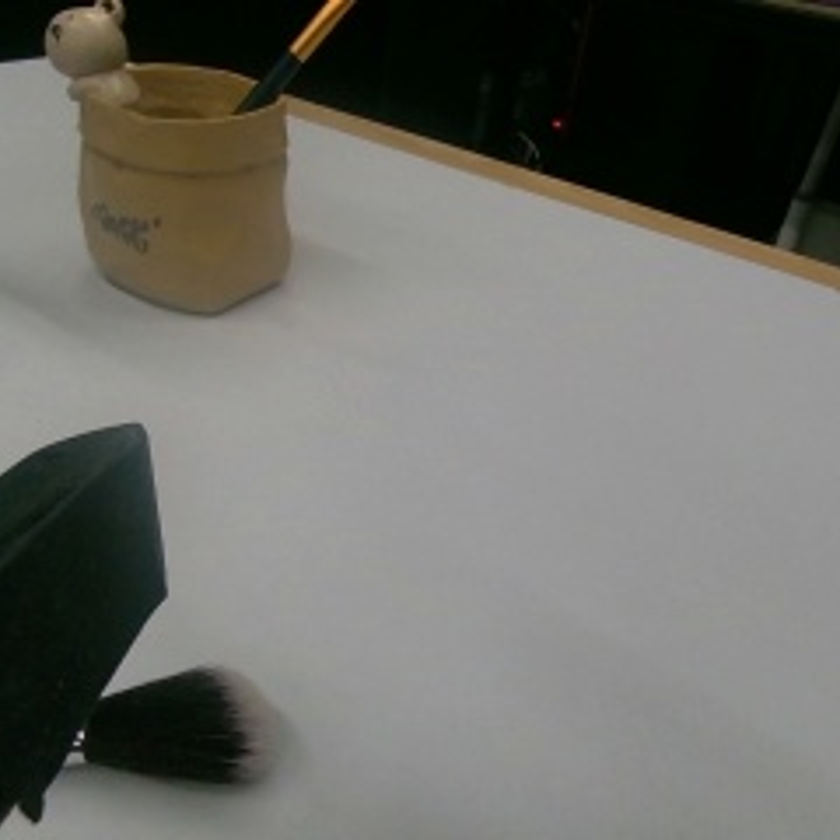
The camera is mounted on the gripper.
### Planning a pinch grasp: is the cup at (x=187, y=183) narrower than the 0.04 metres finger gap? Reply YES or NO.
NO

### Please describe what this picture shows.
A pale table holds a tan, sack-shaped pot with a small white animal figure on its rim and a slender stick-like item inside, while a dark brush with pale bristle tips lies near a dark gripper at the left edge.

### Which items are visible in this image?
Tan pot with animal figure, slender stick-like item, brush, table, dark gripper

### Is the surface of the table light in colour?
Yes, the table has a light grey or white surface.

